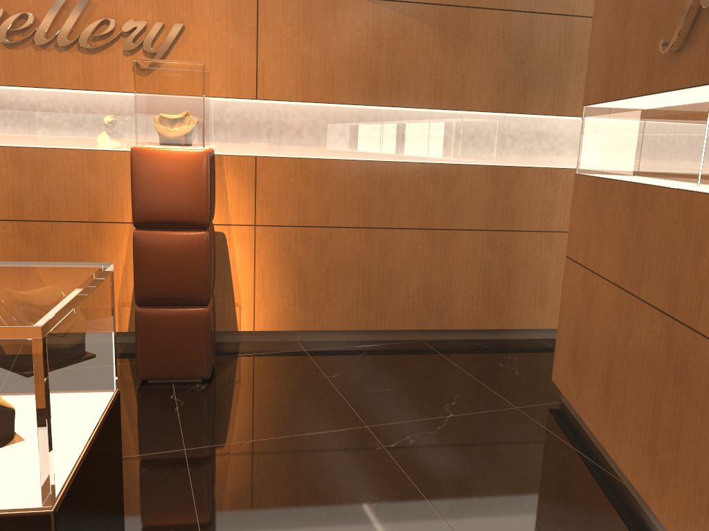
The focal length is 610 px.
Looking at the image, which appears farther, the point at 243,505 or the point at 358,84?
the point at 358,84

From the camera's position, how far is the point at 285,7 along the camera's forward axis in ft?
14.2

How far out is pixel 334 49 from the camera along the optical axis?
14.6ft

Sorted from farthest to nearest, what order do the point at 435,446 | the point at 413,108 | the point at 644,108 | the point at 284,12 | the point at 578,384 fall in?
the point at 413,108 → the point at 284,12 → the point at 578,384 → the point at 435,446 → the point at 644,108

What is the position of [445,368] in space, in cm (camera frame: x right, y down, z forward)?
(66, 75, 446)

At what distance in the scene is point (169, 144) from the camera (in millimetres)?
3667

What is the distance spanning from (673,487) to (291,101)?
11.1ft

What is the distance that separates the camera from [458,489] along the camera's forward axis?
288cm

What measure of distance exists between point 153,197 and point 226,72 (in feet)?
4.01

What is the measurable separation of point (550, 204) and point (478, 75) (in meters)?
1.19

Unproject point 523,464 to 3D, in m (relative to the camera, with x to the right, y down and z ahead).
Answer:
(0.86, 1.02, 3.14)

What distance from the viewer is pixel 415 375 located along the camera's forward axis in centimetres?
428

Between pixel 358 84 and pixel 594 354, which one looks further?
pixel 358 84

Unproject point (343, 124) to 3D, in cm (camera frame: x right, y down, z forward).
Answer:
(-8, -105, 457)

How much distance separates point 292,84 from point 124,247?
1.71 m

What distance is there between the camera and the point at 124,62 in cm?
424

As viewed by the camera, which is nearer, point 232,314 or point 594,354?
point 594,354

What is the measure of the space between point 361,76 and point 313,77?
358mm

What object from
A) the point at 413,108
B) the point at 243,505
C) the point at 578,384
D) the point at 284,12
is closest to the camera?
the point at 243,505

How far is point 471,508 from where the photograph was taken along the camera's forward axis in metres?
2.74

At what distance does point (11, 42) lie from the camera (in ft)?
13.4

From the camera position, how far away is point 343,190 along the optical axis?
467cm

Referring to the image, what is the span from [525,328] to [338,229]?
1.81m
